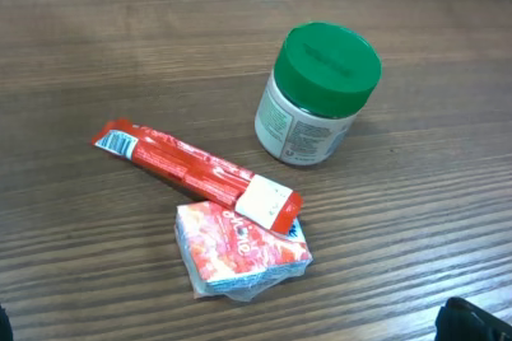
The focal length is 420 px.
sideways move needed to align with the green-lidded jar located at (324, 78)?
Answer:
0.060 meters to the right
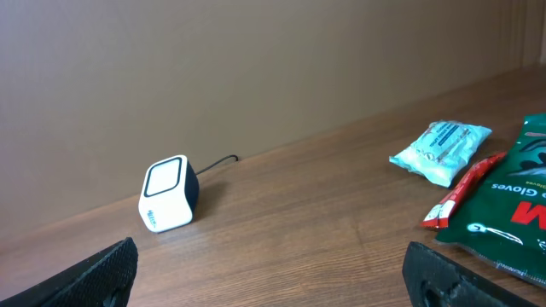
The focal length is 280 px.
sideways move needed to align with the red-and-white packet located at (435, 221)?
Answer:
0.174 meters to the right
